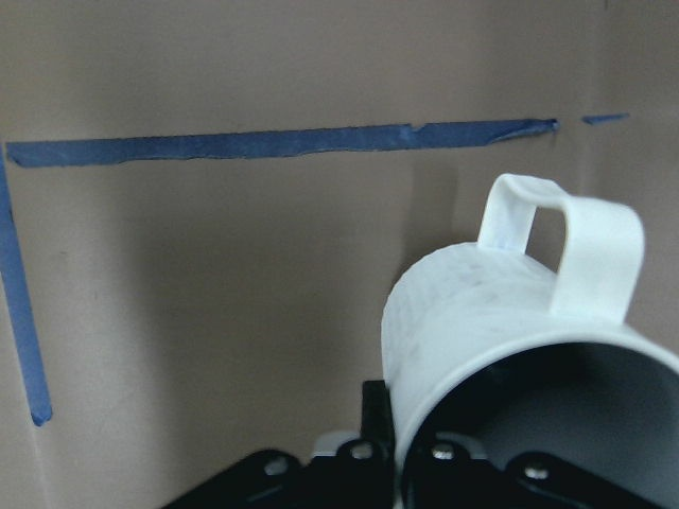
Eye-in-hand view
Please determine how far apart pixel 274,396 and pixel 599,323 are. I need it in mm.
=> Estimated: 131 millimetres.
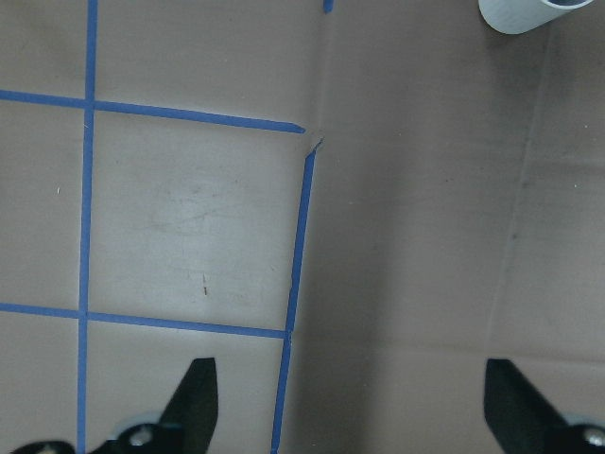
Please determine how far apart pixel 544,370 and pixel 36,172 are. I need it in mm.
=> Estimated: 633 millimetres.
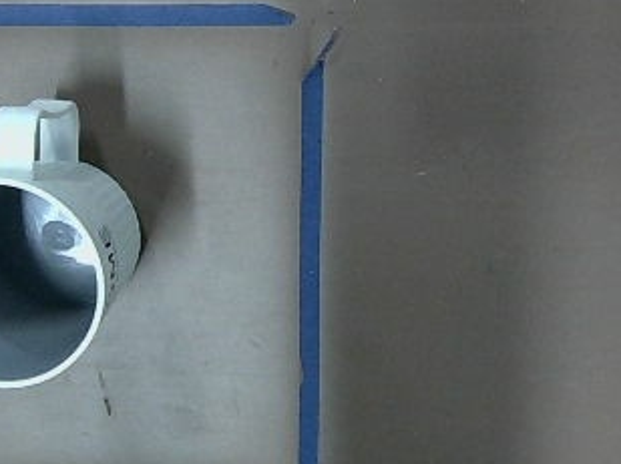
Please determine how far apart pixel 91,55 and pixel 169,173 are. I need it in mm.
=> Estimated: 67 millimetres.
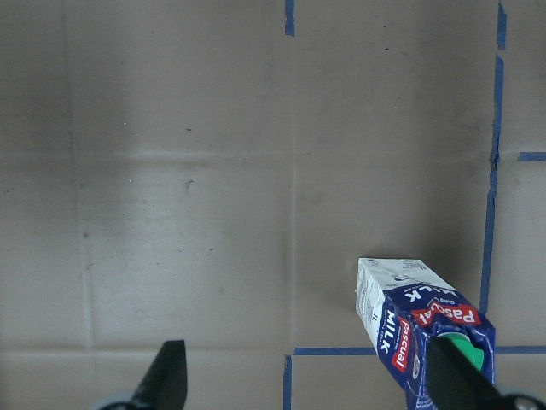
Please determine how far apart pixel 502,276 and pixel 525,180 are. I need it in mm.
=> Estimated: 118 millimetres.
